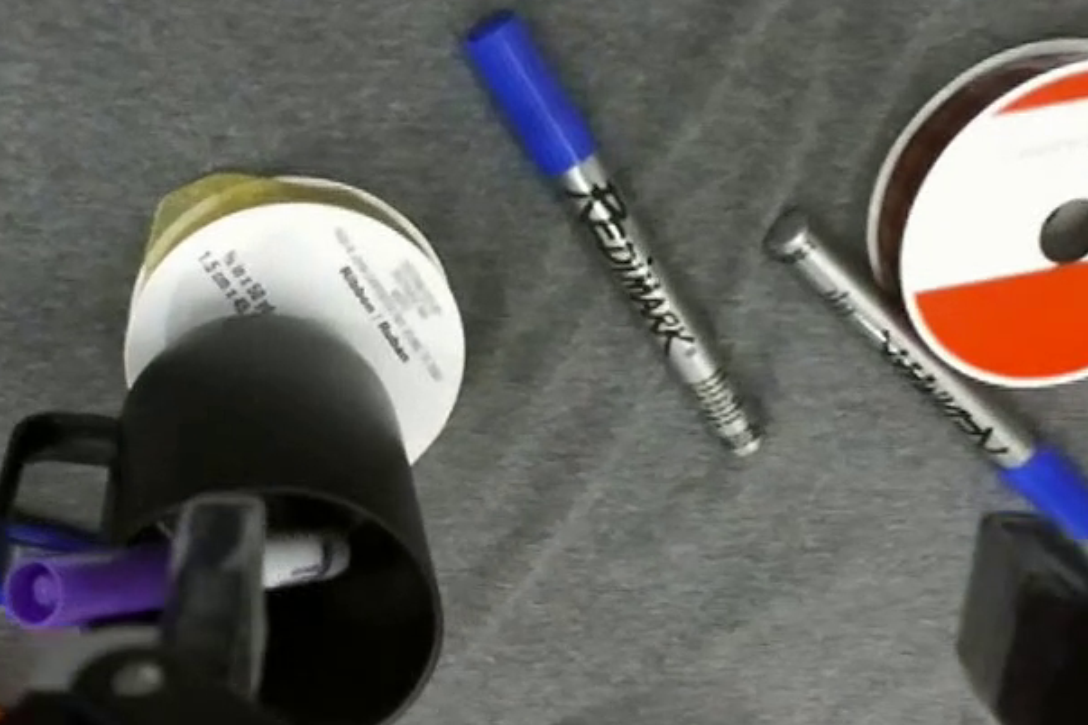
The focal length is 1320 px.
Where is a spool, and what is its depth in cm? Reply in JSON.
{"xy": [1058, 199], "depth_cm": 39.3}
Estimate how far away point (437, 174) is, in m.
0.393
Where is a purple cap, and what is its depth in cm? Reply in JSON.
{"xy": [80, 587], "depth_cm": 26.9}
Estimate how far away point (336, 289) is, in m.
0.380
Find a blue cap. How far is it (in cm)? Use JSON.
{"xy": [504, 55], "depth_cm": 37.0}
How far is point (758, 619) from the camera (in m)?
0.485
